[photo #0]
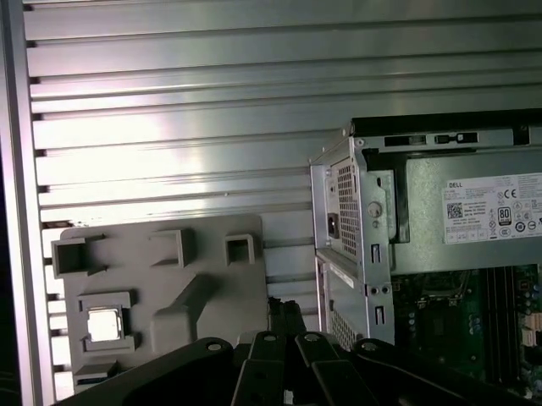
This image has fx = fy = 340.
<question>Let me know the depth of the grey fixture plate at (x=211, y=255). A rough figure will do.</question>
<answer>37 cm from the camera.</answer>
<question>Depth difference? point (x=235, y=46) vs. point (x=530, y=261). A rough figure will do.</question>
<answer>Depth difference is 15 cm.</answer>
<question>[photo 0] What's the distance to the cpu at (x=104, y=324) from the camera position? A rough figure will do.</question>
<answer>Its depth is about 35 cm.</answer>
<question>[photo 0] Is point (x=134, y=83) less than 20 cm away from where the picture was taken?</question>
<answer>No</answer>
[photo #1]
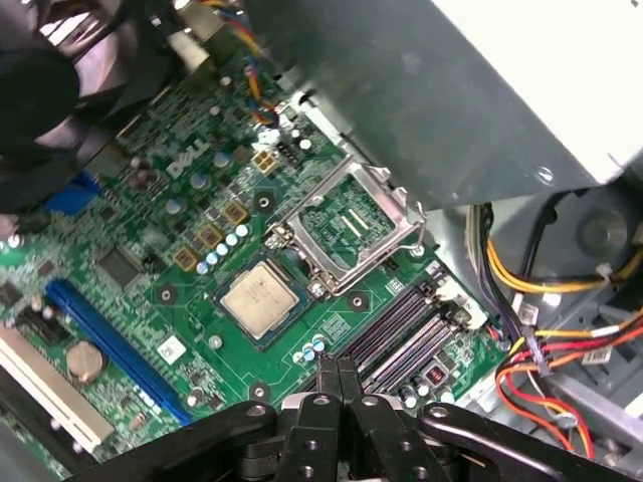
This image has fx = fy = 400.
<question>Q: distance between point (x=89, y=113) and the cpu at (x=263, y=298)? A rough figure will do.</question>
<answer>Just about 12 cm.</answer>
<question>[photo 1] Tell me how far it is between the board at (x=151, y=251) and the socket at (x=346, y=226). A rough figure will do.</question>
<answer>Close to 11 cm.</answer>
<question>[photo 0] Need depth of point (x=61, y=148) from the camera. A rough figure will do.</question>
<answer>Its depth is about 37 cm.</answer>
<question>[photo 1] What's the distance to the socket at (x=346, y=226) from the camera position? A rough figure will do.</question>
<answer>Somewhere near 22 cm.</answer>
